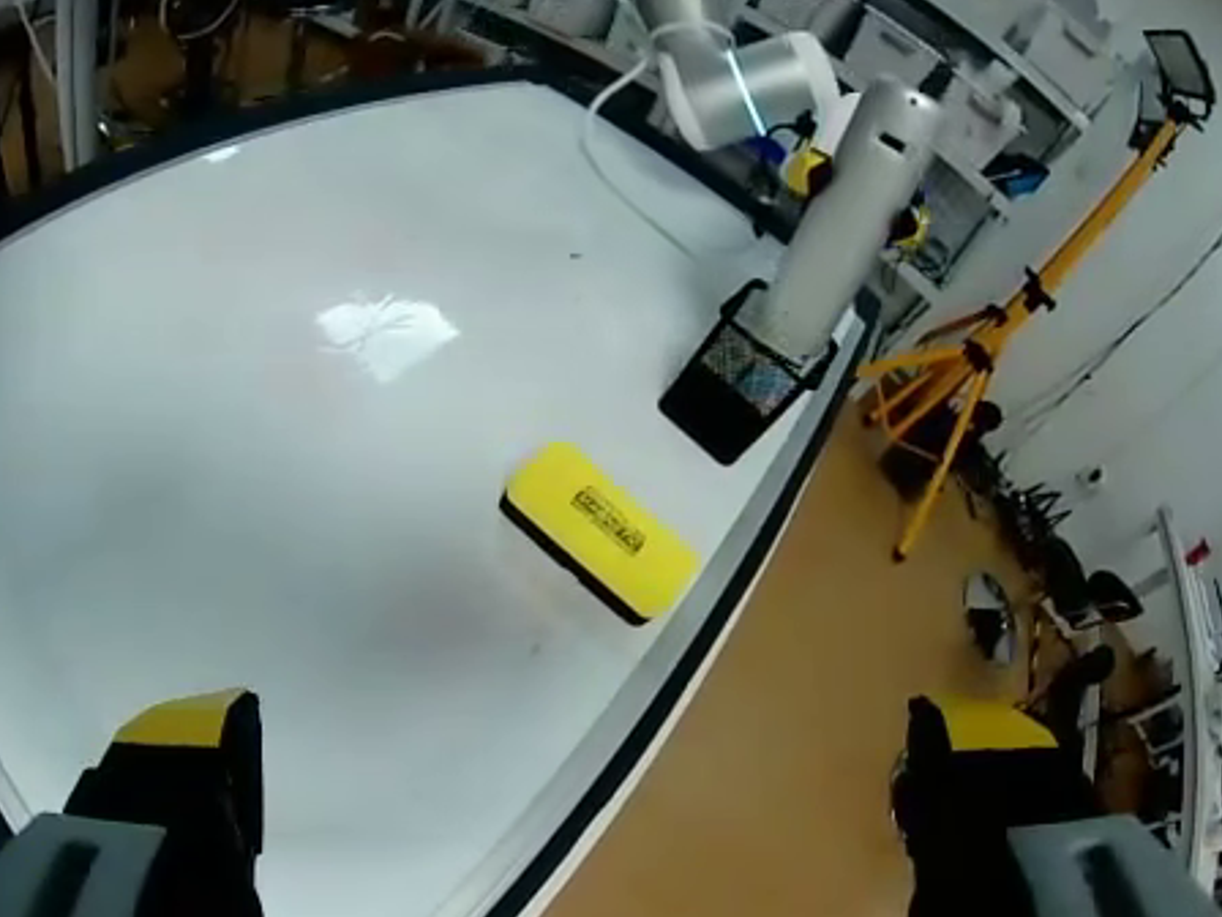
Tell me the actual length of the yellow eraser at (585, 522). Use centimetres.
The estimated length of the yellow eraser at (585, 522) is 10.8 centimetres.
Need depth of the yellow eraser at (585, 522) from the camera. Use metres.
The estimated depth of the yellow eraser at (585, 522) from the camera is 0.307 metres.
